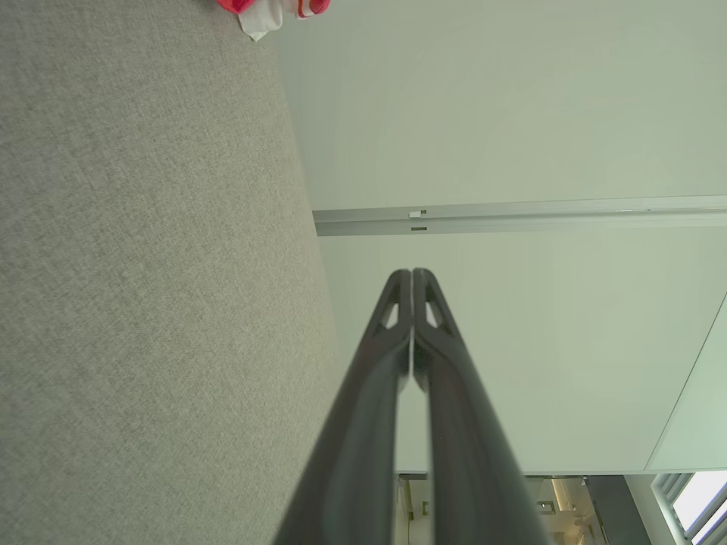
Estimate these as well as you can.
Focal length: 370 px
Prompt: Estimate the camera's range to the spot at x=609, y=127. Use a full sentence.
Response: The z-distance from the camera to the spot at x=609, y=127 is 59.8 cm.

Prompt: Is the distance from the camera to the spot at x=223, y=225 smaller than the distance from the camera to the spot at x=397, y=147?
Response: Yep

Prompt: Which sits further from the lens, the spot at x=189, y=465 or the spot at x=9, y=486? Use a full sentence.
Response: Of the spot at x=9, y=486 and the spot at x=189, y=465, the one with the larger depth is the spot at x=189, y=465.

